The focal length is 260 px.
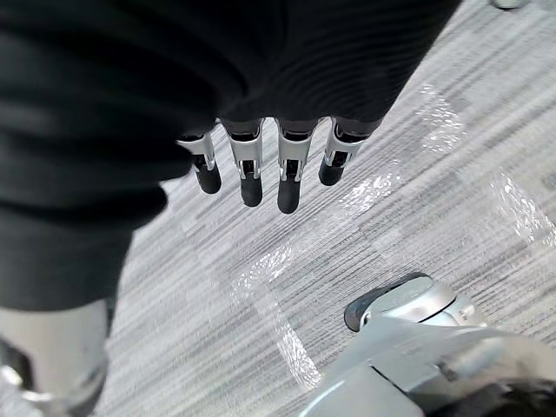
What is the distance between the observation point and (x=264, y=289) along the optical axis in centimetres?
61.9

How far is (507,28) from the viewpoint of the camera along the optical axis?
1.641 ft

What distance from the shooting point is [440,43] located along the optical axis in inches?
21.51

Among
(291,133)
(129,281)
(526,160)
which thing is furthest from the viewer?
(129,281)

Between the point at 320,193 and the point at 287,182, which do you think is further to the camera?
the point at 320,193

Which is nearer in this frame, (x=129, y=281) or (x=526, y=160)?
(x=526, y=160)

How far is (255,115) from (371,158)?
0.544 m

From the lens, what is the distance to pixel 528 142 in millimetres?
471

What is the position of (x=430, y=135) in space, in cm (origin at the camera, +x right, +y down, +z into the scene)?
(32.7, -17.2, 53.2)

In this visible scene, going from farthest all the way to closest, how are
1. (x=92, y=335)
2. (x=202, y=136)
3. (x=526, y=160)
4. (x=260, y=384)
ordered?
1. (x=260, y=384)
2. (x=526, y=160)
3. (x=202, y=136)
4. (x=92, y=335)

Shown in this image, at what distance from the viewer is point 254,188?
0.526 feet

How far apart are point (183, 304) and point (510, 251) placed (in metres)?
0.725

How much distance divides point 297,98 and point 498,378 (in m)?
0.187

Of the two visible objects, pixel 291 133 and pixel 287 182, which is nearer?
pixel 291 133

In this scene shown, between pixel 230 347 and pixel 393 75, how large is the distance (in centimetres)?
68.1

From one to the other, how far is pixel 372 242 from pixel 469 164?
23.5 cm

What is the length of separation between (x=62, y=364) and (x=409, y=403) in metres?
0.165

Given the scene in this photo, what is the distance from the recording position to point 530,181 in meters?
0.464

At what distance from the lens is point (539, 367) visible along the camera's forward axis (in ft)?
0.477

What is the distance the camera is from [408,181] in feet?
1.761

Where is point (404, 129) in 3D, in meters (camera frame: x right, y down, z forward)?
(0.284, -0.191, 0.552)

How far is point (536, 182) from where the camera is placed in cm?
46.0

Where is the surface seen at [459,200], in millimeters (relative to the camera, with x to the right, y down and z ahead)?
(363, -37, 501)
